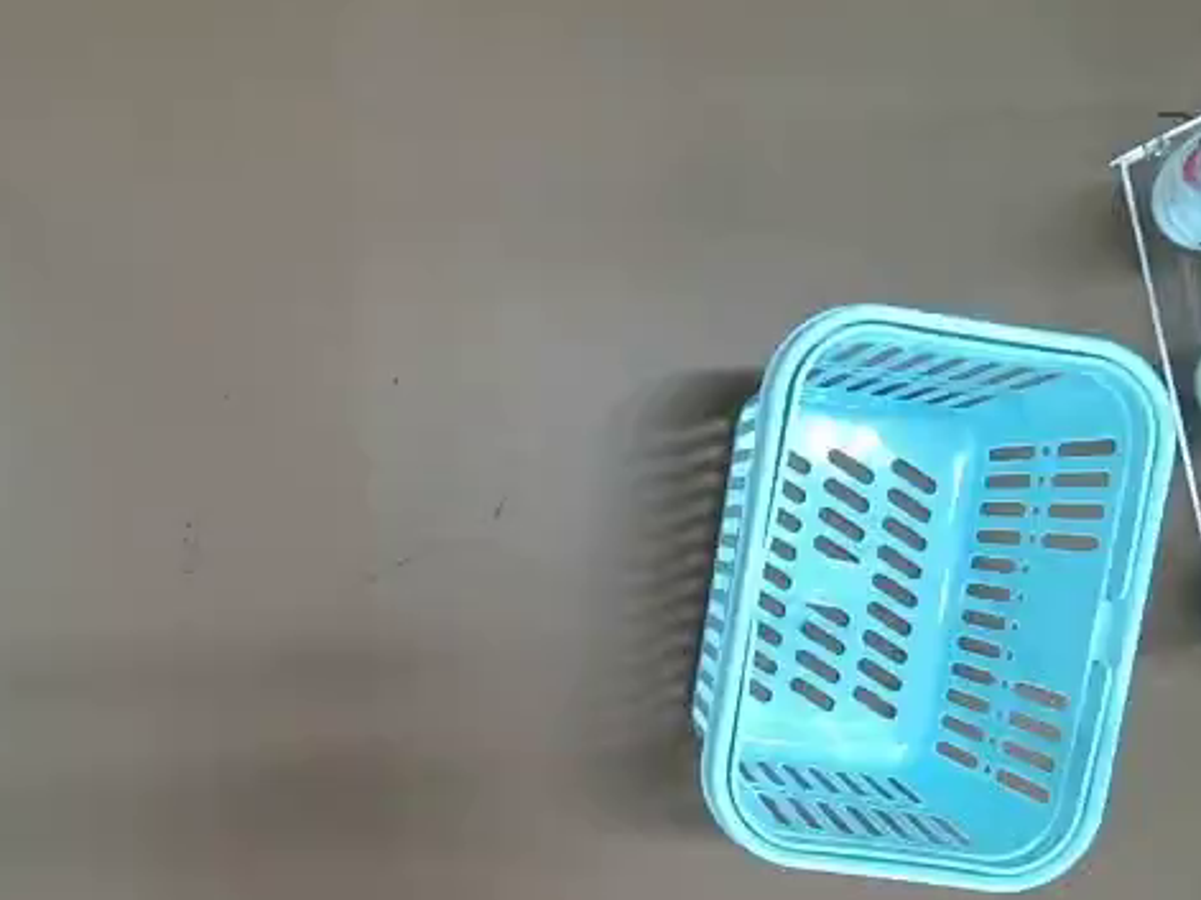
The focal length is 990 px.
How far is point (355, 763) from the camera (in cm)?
62.4
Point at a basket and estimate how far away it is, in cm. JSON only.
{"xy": [949, 485], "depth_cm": 61.2}
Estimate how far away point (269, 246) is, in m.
0.599
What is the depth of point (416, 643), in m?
0.619
